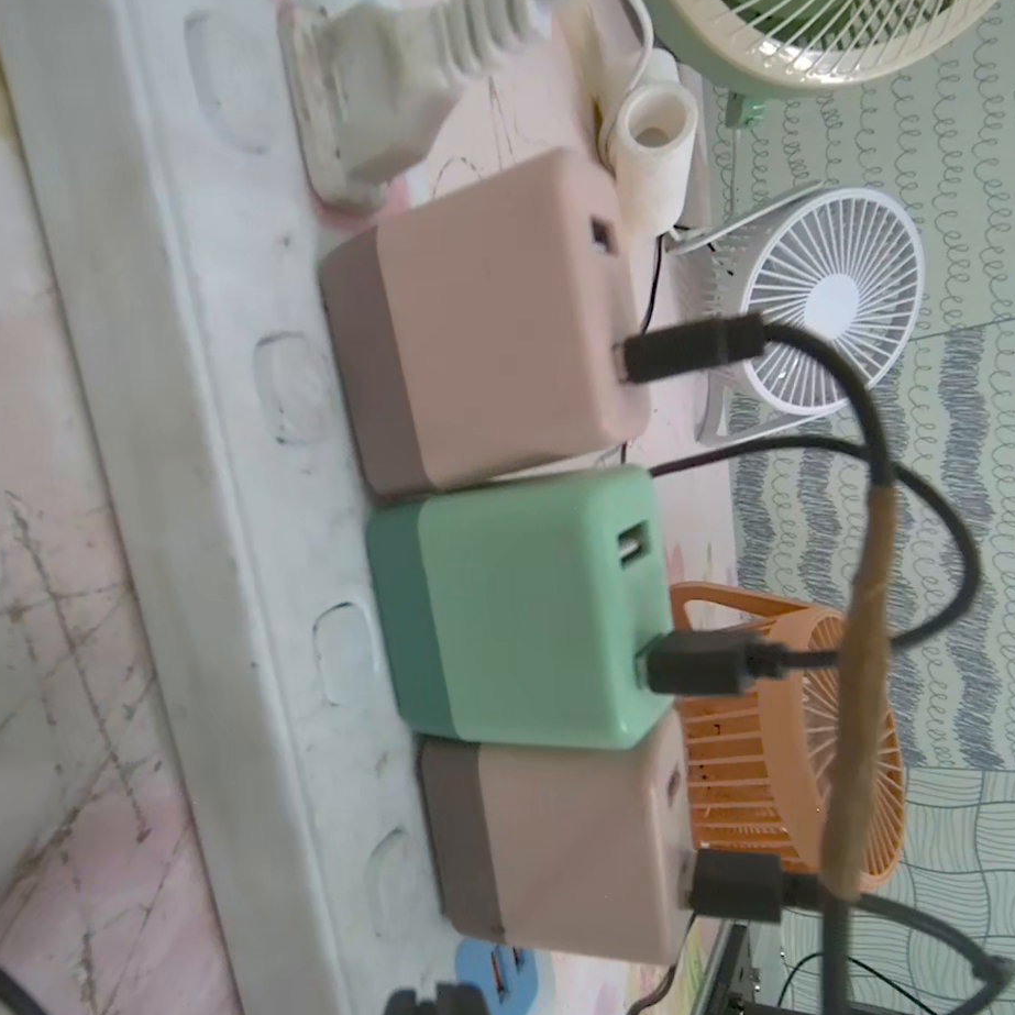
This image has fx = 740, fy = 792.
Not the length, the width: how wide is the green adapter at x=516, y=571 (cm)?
approximately 5.0 cm
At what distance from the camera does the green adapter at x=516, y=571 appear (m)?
approximately 0.119 m
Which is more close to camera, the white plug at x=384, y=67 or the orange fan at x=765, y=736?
the white plug
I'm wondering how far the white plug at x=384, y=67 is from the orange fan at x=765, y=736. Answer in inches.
approximately 12.0 in
